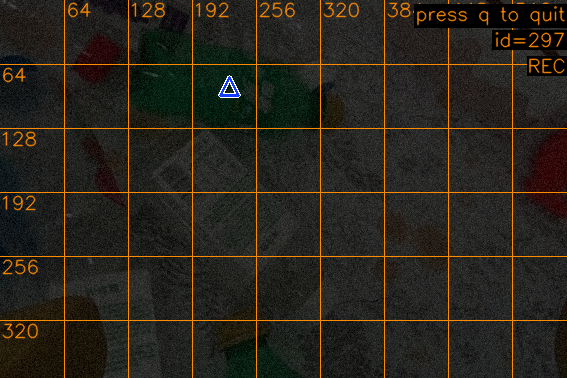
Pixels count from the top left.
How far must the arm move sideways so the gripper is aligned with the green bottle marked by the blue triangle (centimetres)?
left 7cm
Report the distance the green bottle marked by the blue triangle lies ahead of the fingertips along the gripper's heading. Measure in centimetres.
about 29cm
